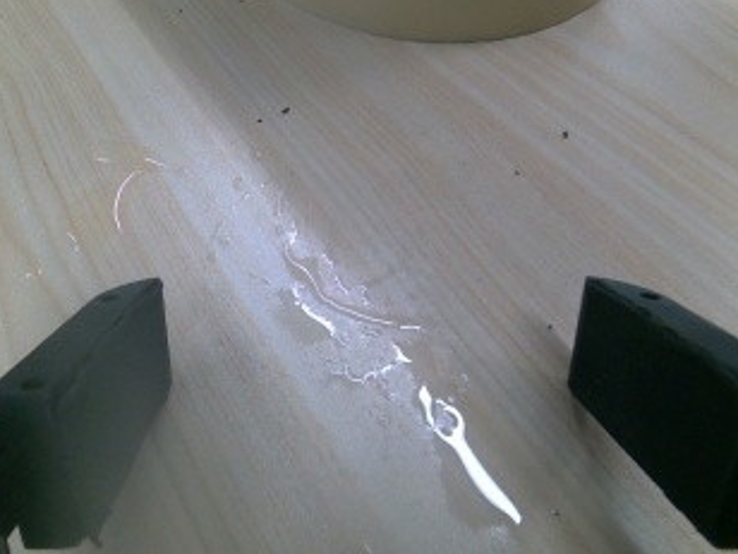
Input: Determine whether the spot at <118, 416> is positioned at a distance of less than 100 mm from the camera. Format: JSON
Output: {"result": true}
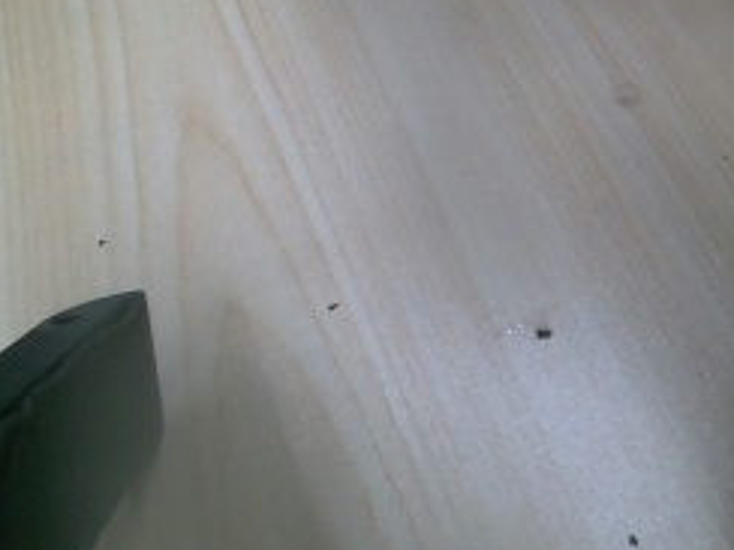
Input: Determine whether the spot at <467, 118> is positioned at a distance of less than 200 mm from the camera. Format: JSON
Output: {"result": true}
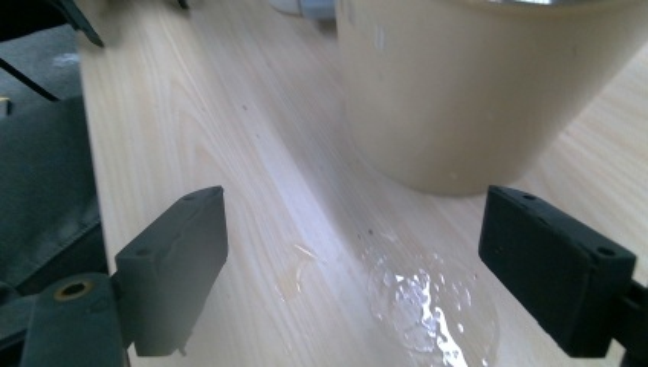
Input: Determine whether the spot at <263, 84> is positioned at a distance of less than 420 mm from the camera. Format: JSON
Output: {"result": true}
